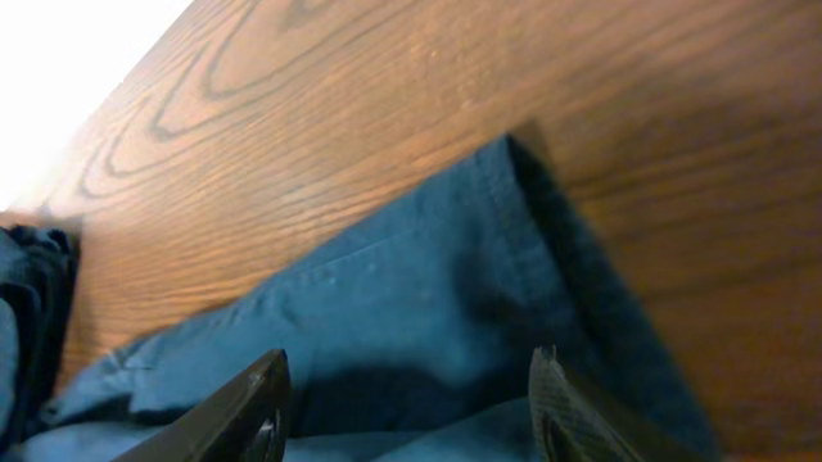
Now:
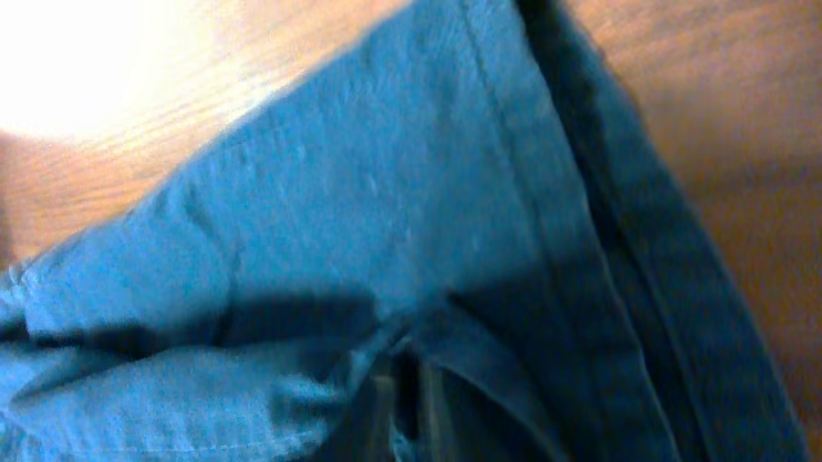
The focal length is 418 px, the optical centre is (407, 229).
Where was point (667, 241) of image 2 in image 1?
[631, 335]
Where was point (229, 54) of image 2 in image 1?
[302, 186]
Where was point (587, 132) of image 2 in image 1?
[571, 259]
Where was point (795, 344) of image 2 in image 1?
[717, 406]
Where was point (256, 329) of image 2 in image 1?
[329, 405]
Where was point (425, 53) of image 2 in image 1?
[456, 201]
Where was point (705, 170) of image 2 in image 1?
[649, 287]
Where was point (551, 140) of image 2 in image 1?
[547, 265]
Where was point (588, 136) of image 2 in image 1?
[572, 262]
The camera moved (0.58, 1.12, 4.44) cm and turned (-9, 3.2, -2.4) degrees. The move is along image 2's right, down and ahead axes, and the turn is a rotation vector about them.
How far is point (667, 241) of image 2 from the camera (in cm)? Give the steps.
Same point in image 1: (631, 335)
Lens distortion: small
With the camera's turn undone = (631, 335) rotated by (9, -3.2, 2.4) degrees = (593, 274)
Shift in x = 593 - 667 = -74 px
Pixels from centre = 593 - 407 = 186 px
Depth = (focal length · move right - pixels from centre · move ahead) / shift = (418 · 0.58 - 186 · 4.44) / (-74) = (242.44 - 825.84) / (-74) = -583.4 / (-74) = 7.9 cm
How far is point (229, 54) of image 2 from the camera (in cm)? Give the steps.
Same point in image 1: (302, 186)
Lens distortion: small
With the camera's turn undone = (302, 186) rotated by (9, -3.2, 2.4) degrees = (277, 112)
Shift in y = 112 - 54 = 58 px
Pixels from centre = 112 - 229 = -117 px
Depth = (focal length · move down - pixels from centre · move ahead) / shift = (418 · 1.12 - (-117) · 4.44) / 58 = (468.16 - (-519.48)) / 58 = 987.64 / 58 = 17.0 cm
